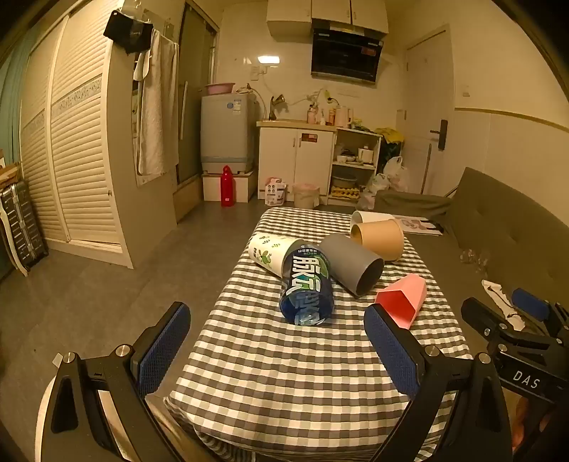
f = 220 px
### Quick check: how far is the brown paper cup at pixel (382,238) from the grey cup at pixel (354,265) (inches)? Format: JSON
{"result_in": 4.5}

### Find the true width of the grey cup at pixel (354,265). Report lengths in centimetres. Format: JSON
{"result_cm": 6.6}

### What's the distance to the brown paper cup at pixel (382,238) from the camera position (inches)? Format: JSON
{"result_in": 14.7}

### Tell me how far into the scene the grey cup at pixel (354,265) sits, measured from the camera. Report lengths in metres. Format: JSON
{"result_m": 0.305}

